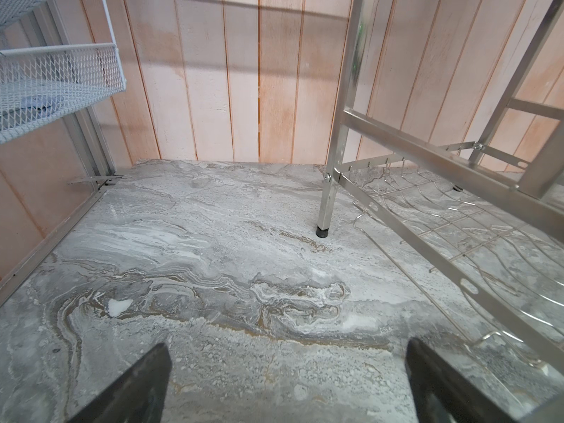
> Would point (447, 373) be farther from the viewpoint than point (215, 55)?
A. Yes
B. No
B
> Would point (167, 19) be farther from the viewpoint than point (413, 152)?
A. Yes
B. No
A
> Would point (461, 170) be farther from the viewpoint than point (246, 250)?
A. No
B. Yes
A
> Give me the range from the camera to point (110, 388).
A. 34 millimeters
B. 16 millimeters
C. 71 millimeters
C
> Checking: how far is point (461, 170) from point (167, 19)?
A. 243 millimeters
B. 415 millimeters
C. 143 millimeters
B
